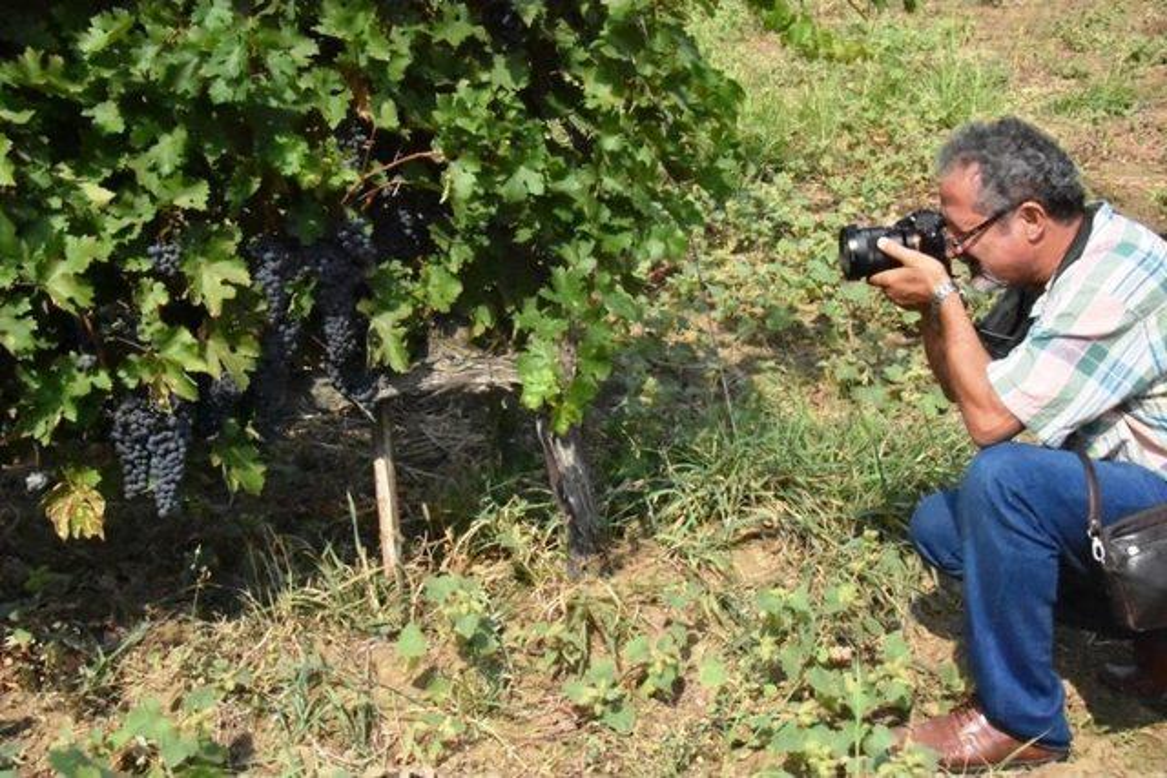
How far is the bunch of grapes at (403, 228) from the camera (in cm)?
376.6
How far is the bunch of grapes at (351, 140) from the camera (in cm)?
359.2
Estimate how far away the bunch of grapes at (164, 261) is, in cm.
348.8
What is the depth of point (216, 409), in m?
3.74
